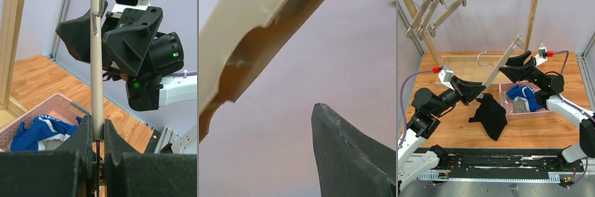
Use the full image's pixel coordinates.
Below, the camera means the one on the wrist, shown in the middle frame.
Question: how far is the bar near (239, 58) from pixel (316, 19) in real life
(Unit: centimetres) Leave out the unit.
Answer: 65.0

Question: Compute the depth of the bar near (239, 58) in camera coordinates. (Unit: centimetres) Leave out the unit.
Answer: 11.0

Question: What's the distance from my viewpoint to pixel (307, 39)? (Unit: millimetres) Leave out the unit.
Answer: 751

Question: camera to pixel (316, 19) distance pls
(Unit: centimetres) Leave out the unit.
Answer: 74.1

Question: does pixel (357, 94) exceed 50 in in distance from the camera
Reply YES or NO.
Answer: NO

